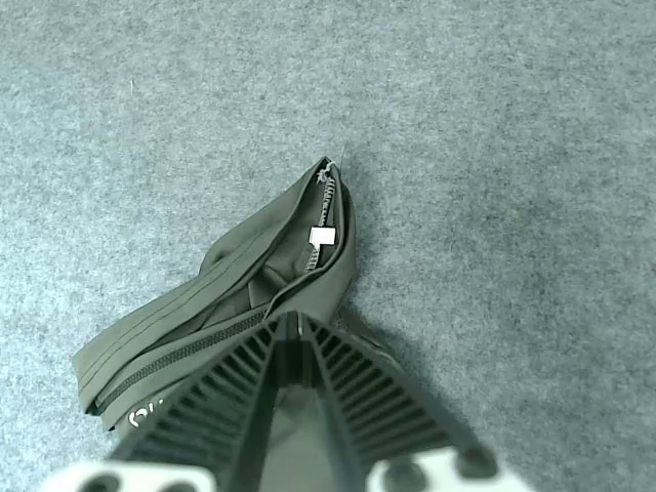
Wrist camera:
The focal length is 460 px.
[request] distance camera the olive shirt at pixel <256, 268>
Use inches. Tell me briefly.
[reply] 11.2 in or so.
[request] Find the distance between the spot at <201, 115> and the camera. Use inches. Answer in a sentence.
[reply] The camera is 14.6 in from the spot at <201, 115>.
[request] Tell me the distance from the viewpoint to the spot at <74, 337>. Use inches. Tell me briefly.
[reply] Looks like 13.6 in.
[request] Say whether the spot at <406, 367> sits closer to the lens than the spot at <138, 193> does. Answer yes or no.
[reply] Yes
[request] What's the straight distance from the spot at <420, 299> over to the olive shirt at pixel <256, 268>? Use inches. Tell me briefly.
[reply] Looks like 4.5 in.
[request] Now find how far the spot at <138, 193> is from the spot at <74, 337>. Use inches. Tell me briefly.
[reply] Best guess: 4.7 in.
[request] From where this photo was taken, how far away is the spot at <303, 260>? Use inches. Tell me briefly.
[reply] Roughly 11.4 in.
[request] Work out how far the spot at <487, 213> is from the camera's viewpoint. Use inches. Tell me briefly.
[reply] 12.6 in.
